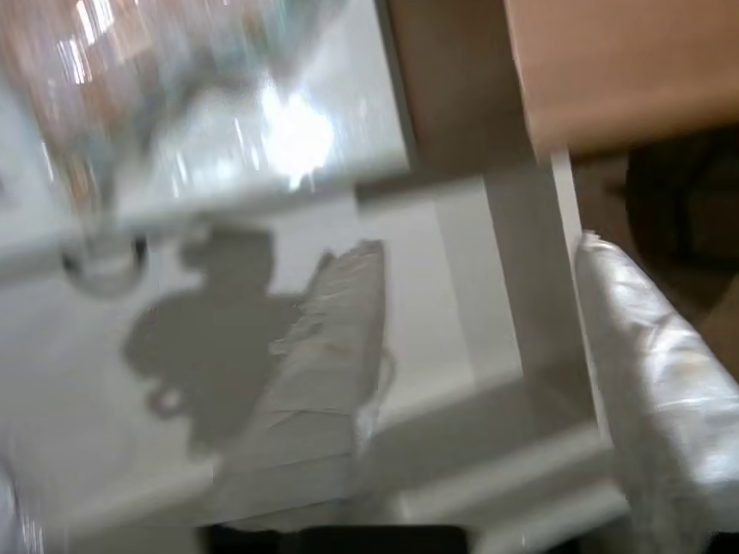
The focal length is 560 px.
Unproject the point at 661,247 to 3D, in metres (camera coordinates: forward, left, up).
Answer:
(1.110, -0.615, 0.062)

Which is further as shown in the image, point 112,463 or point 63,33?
point 112,463

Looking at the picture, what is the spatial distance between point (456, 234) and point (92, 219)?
297 millimetres

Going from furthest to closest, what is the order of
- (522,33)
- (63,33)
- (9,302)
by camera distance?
(9,302), (63,33), (522,33)

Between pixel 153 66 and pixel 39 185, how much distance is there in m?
0.098

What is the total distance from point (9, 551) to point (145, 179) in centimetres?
36.9

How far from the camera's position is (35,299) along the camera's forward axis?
0.480m

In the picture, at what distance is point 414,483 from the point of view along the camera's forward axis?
1.488 ft

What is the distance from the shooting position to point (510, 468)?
0.436 meters

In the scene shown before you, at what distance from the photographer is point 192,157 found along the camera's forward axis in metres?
0.374

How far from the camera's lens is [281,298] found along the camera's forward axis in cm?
51.5

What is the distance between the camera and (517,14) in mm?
167

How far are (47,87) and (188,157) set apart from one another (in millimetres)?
83

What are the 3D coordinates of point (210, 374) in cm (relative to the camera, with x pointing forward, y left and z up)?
(51.6, 14.2, -8.8)

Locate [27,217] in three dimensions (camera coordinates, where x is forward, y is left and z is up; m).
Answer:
(0.354, 0.203, 0.035)

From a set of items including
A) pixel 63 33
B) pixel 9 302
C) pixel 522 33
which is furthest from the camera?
pixel 9 302

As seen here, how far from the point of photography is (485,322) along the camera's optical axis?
0.530m

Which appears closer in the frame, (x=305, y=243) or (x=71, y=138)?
(x=71, y=138)

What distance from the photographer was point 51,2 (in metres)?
0.342

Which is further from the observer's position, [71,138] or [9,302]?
[9,302]

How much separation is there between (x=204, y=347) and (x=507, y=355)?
0.932 ft

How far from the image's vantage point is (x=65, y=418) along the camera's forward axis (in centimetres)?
49.6

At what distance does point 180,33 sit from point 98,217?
0.125m
